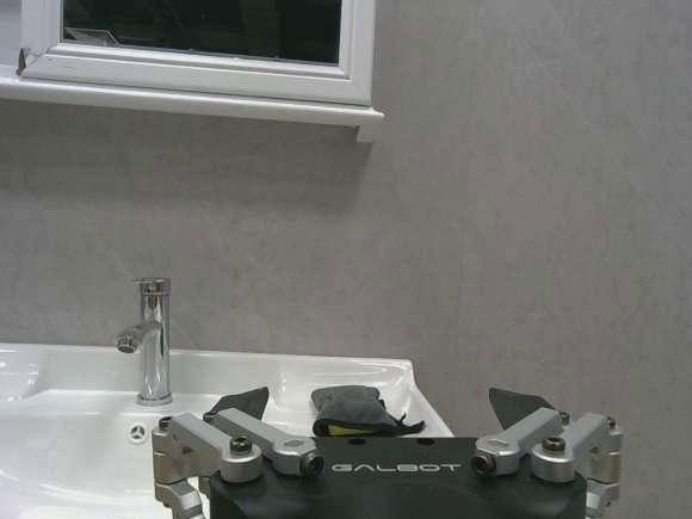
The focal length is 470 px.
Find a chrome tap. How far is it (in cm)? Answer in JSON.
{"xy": [152, 286], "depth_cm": 65.5}
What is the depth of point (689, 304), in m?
0.812
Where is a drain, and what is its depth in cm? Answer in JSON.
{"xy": [138, 432], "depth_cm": 63.4}
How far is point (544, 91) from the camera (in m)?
0.775
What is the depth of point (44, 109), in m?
0.718
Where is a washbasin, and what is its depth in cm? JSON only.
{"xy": [69, 504], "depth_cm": 59.2}
